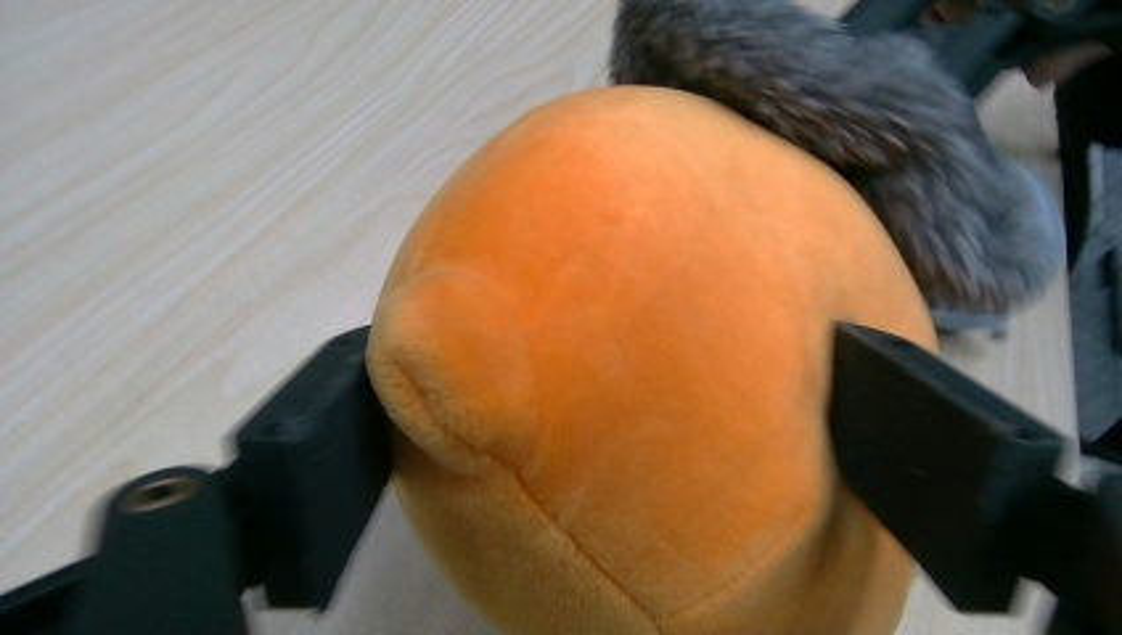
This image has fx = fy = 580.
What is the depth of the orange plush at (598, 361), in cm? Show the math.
Real size ≈ 7.2 cm
Endpoints: (369, 361), (829, 361)
Apparent size = 829 − 369 = 460 px
Distance = focal length × real size / apparent size = 580 × 7.2 / 460 = 9.1 cm
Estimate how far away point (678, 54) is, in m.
0.126
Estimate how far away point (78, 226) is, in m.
0.215
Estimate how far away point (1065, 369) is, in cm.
20.3
